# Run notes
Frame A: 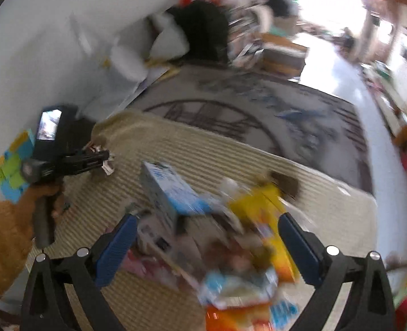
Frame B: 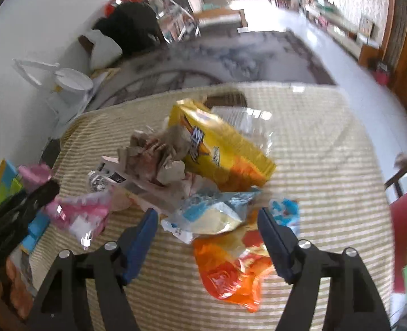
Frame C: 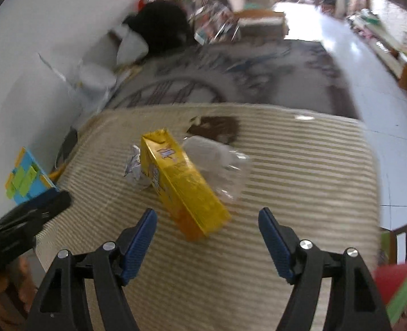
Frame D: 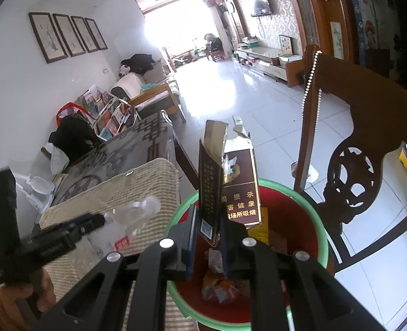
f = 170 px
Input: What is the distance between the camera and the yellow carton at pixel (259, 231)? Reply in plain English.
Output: From where the picture was taken, the yellow carton at pixel (259, 231) is about 26.7 cm away.
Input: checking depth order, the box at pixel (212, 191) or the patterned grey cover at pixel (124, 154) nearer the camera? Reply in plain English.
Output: Of the box at pixel (212, 191) and the patterned grey cover at pixel (124, 154), the one in front from the camera's view is the box.
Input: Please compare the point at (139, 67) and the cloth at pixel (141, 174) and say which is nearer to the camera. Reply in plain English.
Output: Checking the point at (139, 67) against the cloth at pixel (141, 174), the one with less depth is the cloth at pixel (141, 174).
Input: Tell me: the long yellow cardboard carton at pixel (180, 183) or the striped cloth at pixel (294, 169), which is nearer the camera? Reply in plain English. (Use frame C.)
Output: When the long yellow cardboard carton at pixel (180, 183) and the striped cloth at pixel (294, 169) are compared by distance to the camera, the closer is the long yellow cardboard carton.
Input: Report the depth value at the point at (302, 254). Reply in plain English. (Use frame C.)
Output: As far as I can tell, the point at (302, 254) is 6.5 cm from the camera.
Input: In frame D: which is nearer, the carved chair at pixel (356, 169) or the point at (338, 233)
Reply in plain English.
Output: Checking the carved chair at pixel (356, 169) against the point at (338, 233), the one with less depth is the carved chair at pixel (356, 169).
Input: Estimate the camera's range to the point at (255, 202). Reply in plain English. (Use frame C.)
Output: The z-distance from the camera to the point at (255, 202) is 21.0 cm.
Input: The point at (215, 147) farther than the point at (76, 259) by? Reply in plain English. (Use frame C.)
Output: Behind the point at (76, 259), at a greater camera distance, sits the point at (215, 147), by 15.5 cm.
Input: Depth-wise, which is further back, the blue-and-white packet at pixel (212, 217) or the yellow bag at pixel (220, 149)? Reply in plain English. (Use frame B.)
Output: As for the blue-and-white packet at pixel (212, 217) and the yellow bag at pixel (220, 149), the farther away is the yellow bag.
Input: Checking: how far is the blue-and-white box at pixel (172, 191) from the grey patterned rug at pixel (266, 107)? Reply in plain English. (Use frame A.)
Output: The blue-and-white box at pixel (172, 191) and the grey patterned rug at pixel (266, 107) sit about 33.8 cm from each other.
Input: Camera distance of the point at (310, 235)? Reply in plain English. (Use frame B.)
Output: In camera coordinates, the point at (310, 235) has a depth of 17.0 cm.
